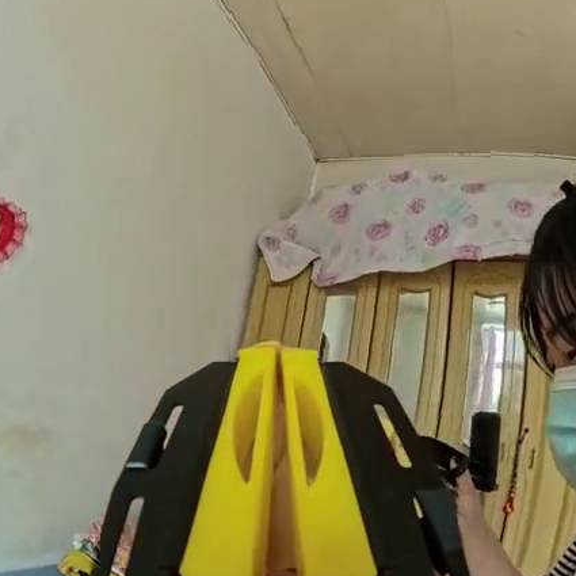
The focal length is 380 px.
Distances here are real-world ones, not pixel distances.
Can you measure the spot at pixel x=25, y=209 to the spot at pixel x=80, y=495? Roughly 1.38 m
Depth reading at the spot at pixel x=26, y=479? Roughly 1.29 m
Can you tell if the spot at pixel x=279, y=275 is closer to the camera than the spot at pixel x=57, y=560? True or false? False
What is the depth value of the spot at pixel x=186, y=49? Roughly 2.18 m
